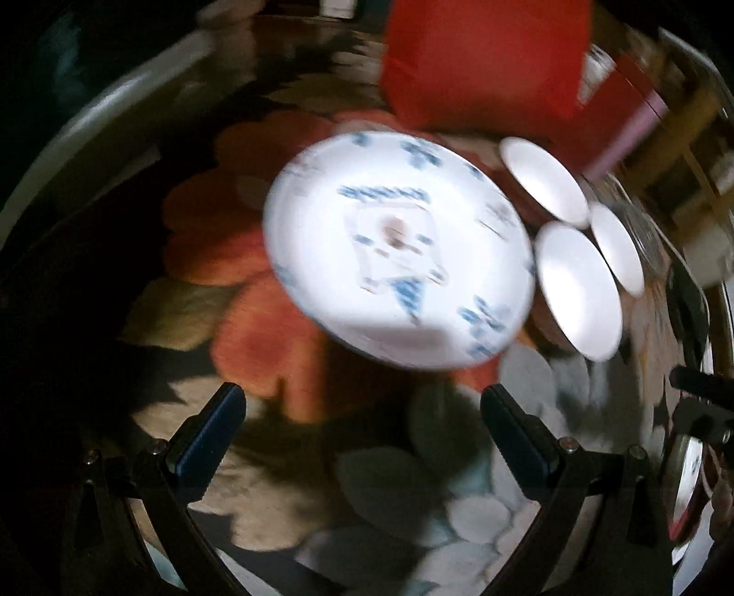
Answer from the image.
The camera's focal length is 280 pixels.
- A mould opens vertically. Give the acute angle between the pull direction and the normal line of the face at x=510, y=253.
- 61 deg
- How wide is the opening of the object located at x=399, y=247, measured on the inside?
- 175 millimeters
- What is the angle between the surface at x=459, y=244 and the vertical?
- 88 deg
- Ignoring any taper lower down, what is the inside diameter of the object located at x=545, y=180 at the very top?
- 97 millimeters
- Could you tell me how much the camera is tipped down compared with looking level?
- 67 deg
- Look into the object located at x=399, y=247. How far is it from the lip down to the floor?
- 30 millimeters
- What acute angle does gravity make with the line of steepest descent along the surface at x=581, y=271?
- 42 deg
